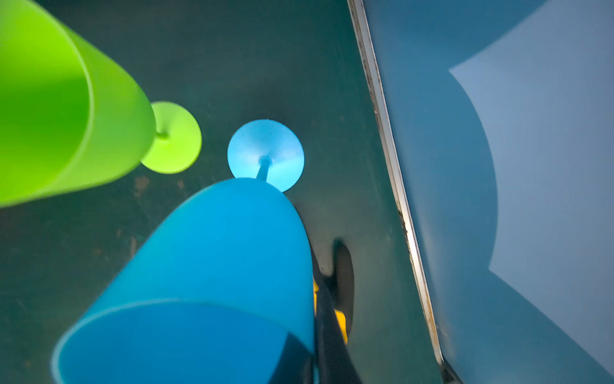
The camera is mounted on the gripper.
**Pixel (76,183) and pixel (158,238): which is further from the camera?**
pixel (76,183)

**Is pixel (381,243) out past 10 cm from the camera? (yes/no)**
yes

**Depth reading at pixel (513,326) in cm?**
25.1 cm

**Report the point-to-point distance between pixel (76,183) and pixel (381,243). Measure in cm.**
30.6 cm

